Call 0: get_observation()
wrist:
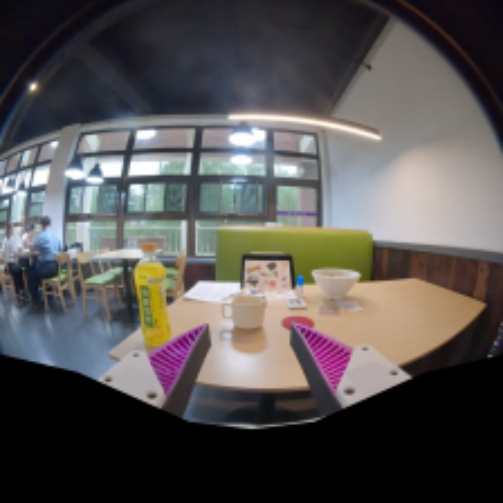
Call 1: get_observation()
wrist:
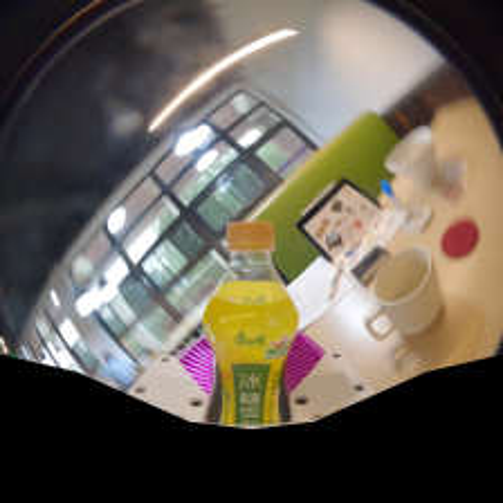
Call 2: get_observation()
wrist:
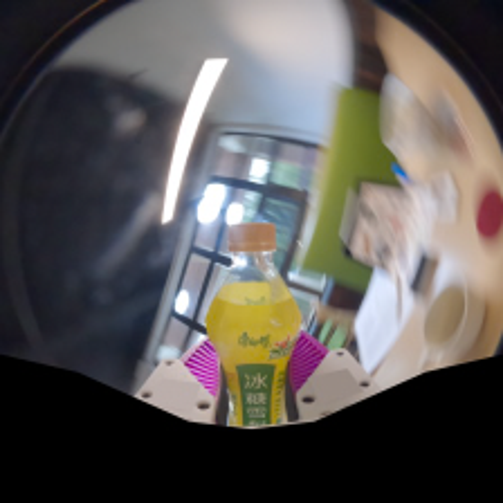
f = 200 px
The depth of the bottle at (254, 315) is 0.08 metres.
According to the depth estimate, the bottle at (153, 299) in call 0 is 0.36 metres from the camera.
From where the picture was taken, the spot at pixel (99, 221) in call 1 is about 2.48 metres away.
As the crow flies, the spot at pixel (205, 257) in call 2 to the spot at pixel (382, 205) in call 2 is 2.85 metres.
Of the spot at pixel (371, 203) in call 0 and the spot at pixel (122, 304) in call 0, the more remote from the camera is the spot at pixel (122, 304) in call 0.
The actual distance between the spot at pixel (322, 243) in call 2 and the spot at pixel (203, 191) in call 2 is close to 2.60 metres.
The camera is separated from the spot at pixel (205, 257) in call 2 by 3.12 metres.
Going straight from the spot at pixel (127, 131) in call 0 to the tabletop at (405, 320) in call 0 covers 4.11 metres.
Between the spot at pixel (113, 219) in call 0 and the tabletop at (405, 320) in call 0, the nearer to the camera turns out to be the tabletop at (405, 320) in call 0.
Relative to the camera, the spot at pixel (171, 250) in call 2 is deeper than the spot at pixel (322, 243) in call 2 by 1.93 metres.
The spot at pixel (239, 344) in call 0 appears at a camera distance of 0.41 metres.
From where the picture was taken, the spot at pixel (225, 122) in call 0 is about 2.76 metres away.
